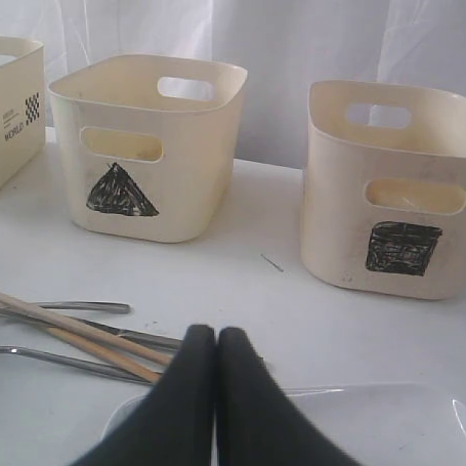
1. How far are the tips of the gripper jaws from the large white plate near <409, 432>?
The large white plate near <409, 432> is 267 mm away.
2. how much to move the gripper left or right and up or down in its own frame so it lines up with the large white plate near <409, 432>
The in-plane displacement from the gripper axis to the large white plate near <409, 432> amounts to 128 mm to the right and 171 mm down.
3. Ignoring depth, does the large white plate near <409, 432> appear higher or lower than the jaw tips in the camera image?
The large white plate near <409, 432> is lower in the camera image.
